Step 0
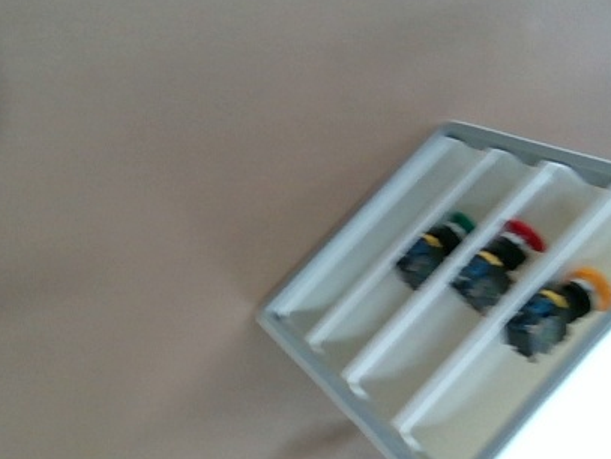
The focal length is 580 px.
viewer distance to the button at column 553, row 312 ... 16.2 inches
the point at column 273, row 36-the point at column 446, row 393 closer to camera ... the point at column 446, row 393
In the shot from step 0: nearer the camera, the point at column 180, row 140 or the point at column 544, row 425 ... the point at column 544, row 425
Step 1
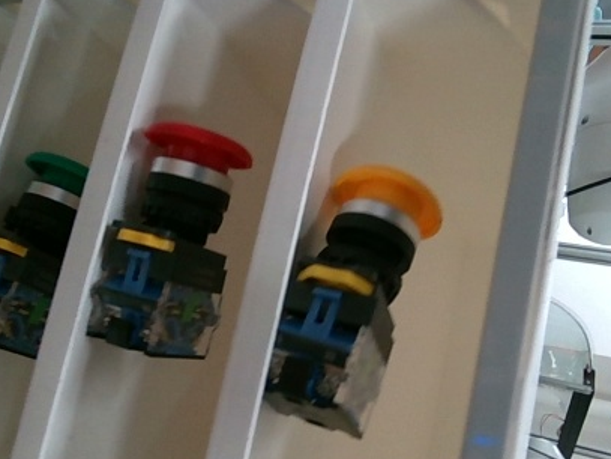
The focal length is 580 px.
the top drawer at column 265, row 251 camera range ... 6.4 inches
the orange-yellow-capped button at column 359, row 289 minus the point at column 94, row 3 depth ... -3.4 inches
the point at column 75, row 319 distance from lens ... 7.1 inches
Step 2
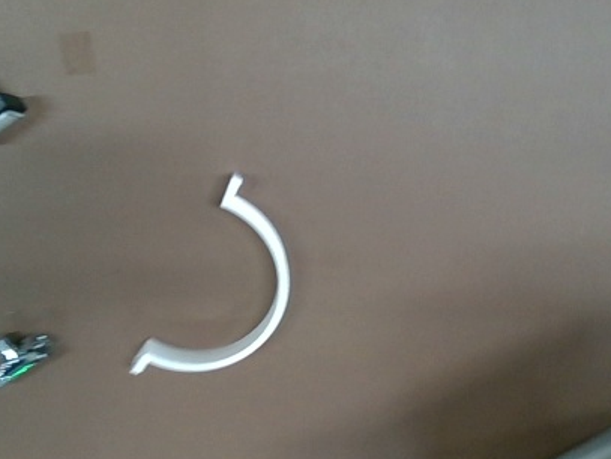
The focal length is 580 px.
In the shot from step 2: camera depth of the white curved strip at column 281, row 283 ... 19.7 inches
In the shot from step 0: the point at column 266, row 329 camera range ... 21.9 inches
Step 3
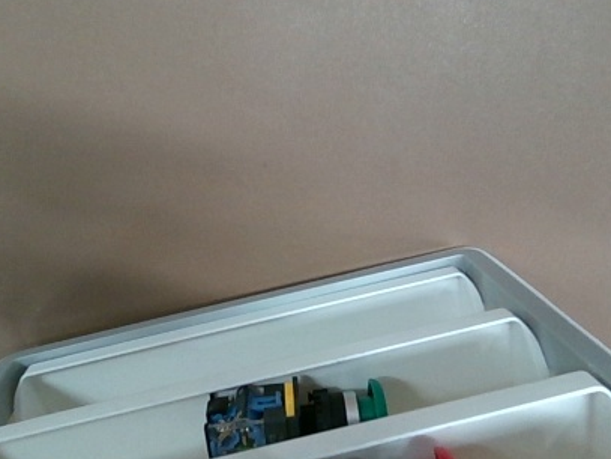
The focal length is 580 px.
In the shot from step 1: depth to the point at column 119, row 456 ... 7.7 inches
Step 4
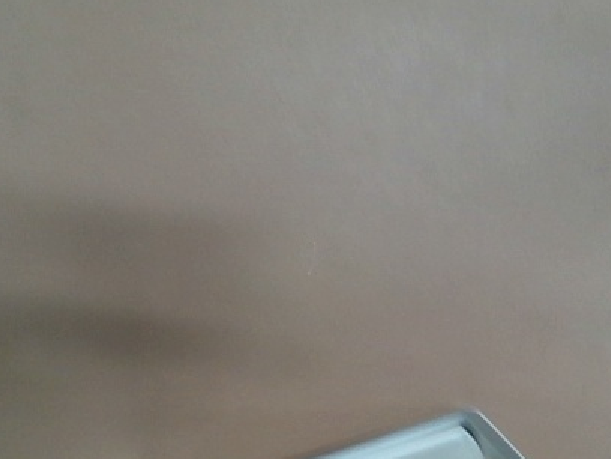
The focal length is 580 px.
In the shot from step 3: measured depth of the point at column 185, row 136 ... 12.0 inches
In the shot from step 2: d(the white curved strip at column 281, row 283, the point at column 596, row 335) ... 12.4 inches
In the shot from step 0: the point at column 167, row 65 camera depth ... 18.2 inches
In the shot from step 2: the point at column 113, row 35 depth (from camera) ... 17.7 inches
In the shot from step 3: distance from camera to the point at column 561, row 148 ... 13.0 inches
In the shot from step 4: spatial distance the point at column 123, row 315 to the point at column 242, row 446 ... 5.5 inches
